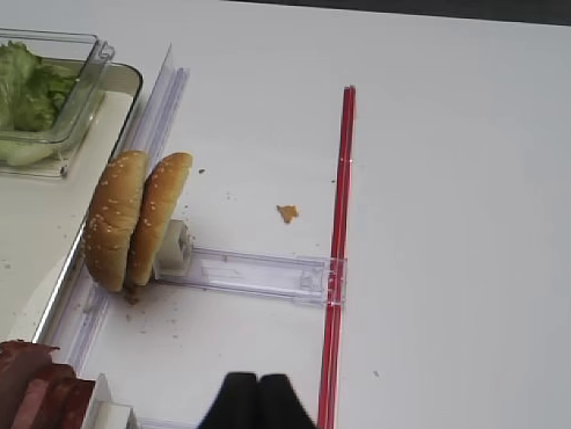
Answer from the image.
(1) Which way must you shift to be aligned with the red strip: left or right?
Solution: Right
(2) How much does the wrist need to advance for the fingertips to be even with the red strip (millimetres)?
Solution: 200 millimeters
